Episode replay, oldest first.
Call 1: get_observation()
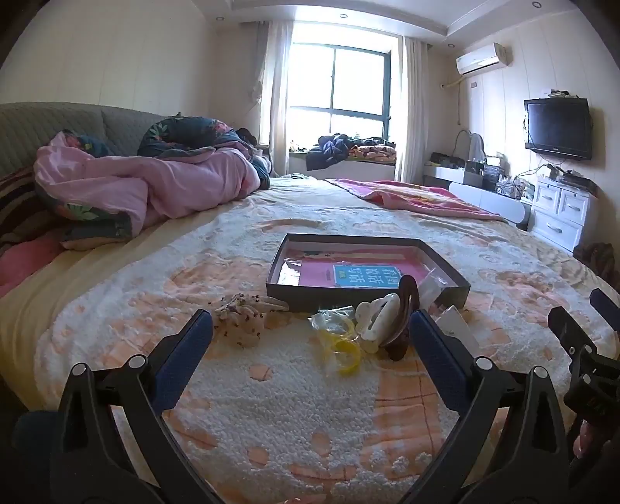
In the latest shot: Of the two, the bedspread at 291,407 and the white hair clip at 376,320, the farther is the white hair clip.
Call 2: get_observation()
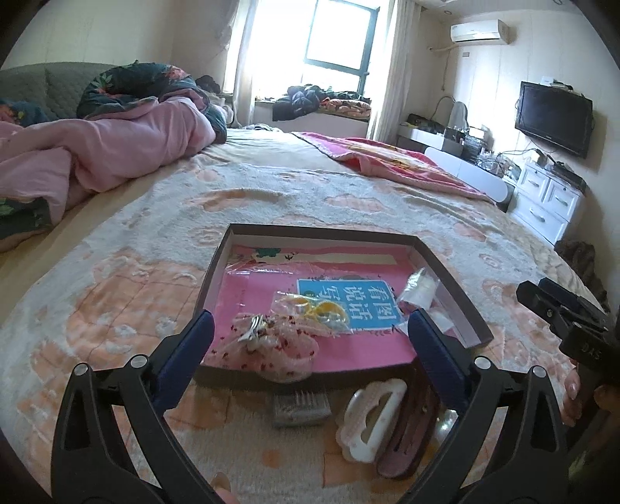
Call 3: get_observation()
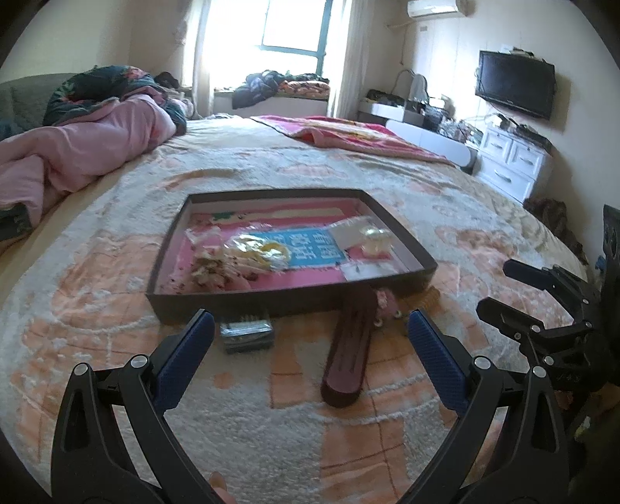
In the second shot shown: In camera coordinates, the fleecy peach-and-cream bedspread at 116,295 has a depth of 21.8 centimeters.
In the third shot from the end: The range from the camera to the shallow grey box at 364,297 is 29.9 centimeters.
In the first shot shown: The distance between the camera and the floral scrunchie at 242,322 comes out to 24.2 centimeters.
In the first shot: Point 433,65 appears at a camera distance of 233.1 centimeters.
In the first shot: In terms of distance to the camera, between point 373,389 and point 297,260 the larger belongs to point 297,260.
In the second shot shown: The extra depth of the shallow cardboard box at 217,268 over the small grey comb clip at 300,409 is 12.2 centimeters.
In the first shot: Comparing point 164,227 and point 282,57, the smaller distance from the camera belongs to point 164,227.
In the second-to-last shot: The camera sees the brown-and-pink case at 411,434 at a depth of 12.3 centimeters.
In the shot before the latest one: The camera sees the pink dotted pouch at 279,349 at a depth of 15.3 centimeters.
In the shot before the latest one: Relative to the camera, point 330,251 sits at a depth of 36.2 centimeters.
